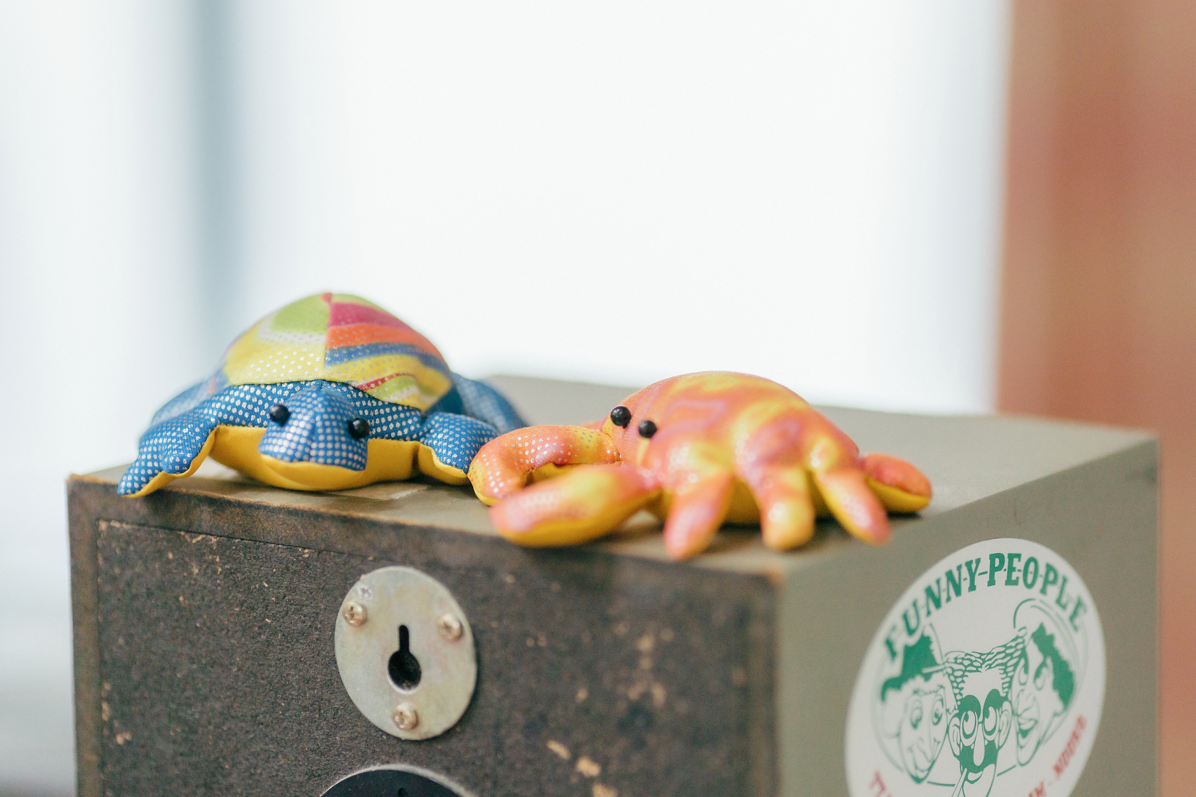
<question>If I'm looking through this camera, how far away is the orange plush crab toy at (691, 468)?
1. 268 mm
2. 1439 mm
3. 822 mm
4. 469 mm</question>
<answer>4. 469 mm</answer>
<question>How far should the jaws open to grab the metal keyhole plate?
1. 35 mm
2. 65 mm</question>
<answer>1. 35 mm</answer>
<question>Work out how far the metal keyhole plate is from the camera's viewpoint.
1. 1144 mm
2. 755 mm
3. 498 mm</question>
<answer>3. 498 mm</answer>
